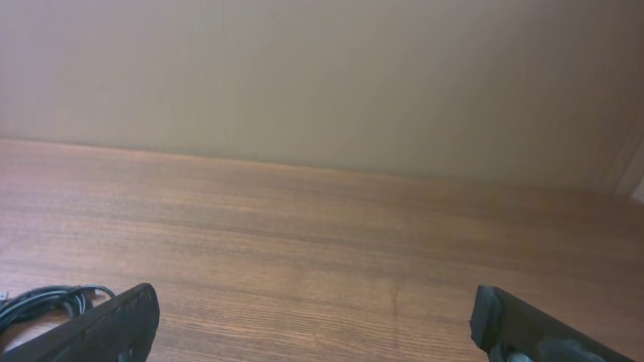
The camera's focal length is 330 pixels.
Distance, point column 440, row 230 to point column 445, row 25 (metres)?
about 0.326 metres
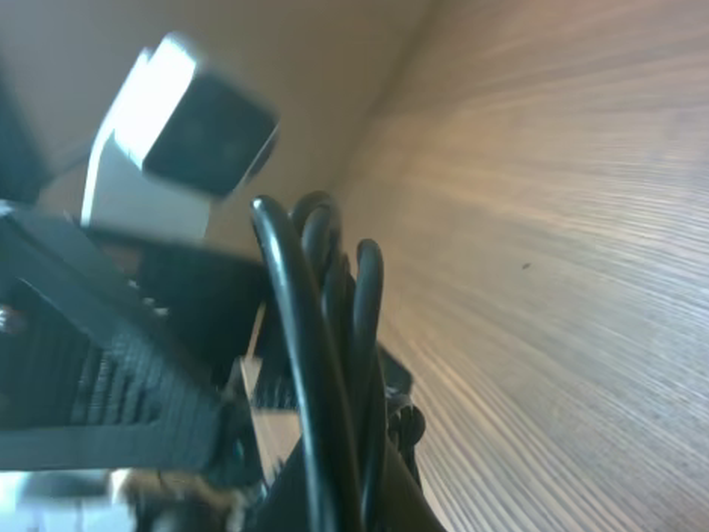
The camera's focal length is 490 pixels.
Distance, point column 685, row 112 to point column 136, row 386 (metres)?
about 0.359 metres
